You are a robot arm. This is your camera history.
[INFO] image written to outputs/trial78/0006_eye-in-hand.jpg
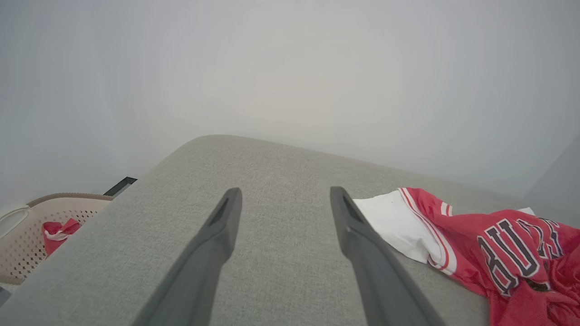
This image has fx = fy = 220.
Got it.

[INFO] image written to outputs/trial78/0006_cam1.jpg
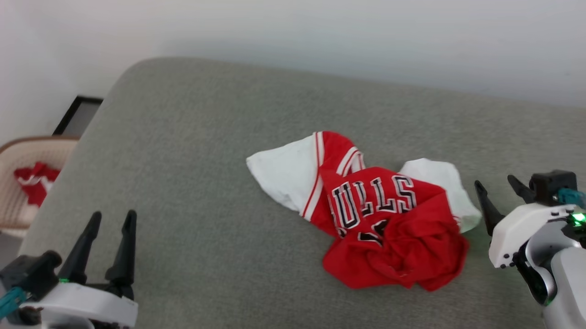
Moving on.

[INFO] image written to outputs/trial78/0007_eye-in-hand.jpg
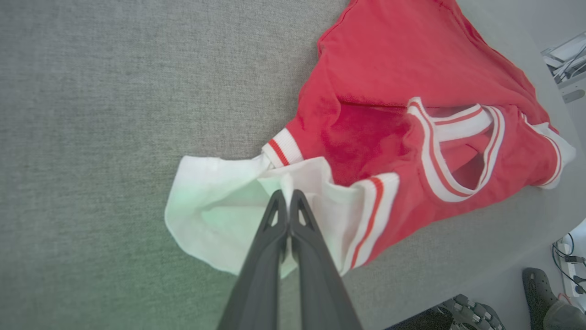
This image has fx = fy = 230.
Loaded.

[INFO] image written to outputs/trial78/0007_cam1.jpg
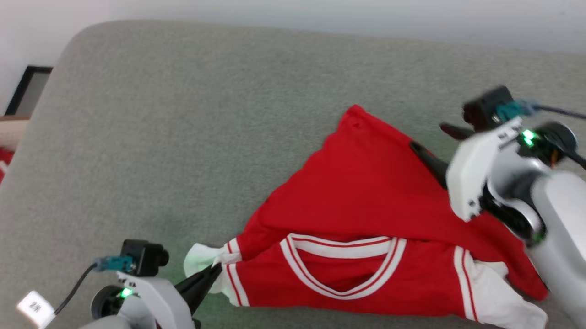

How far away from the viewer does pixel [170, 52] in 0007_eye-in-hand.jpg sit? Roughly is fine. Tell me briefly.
The depth is 149mm.

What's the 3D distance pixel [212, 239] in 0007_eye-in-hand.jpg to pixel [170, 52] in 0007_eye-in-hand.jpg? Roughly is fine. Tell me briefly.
125mm or so.

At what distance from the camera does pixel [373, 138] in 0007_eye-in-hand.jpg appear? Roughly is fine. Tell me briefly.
About 175mm from the camera.

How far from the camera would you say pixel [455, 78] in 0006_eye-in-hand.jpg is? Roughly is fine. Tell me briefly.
Roughly 529mm.

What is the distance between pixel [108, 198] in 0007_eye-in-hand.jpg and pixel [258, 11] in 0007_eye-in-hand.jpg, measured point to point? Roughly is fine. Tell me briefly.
approx 171mm

